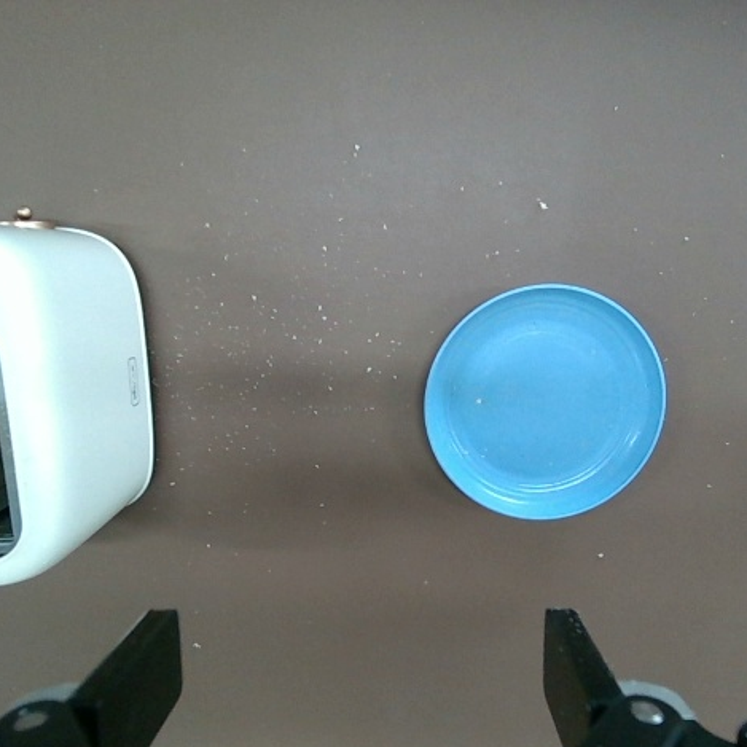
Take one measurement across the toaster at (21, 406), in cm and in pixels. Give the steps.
Physical size ≈ 21.6 cm
Endpoints: (21, 226), (21, 578)
Size in pixels = 578 − 226 = 352 px
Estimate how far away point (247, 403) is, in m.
0.52
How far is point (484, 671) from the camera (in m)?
0.58
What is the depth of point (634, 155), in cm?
48.8
